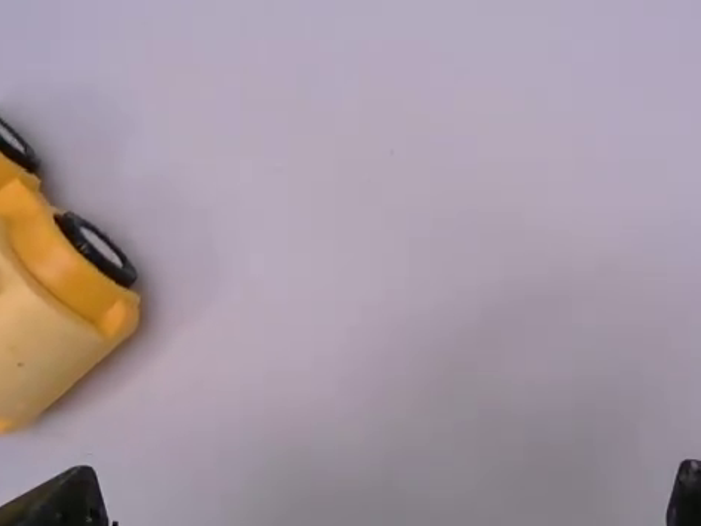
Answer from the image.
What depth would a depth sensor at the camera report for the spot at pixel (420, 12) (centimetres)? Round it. 19 cm, roughly.
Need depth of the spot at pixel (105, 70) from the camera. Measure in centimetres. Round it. Depth: 20 cm.
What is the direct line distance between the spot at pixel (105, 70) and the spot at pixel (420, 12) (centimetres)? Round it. Straight line: 10 cm.
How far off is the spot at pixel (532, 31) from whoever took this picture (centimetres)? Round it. 19 cm from the camera.
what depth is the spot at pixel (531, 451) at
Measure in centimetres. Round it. It's about 16 cm away.
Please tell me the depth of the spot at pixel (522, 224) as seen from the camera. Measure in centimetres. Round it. I'd estimate 18 cm.
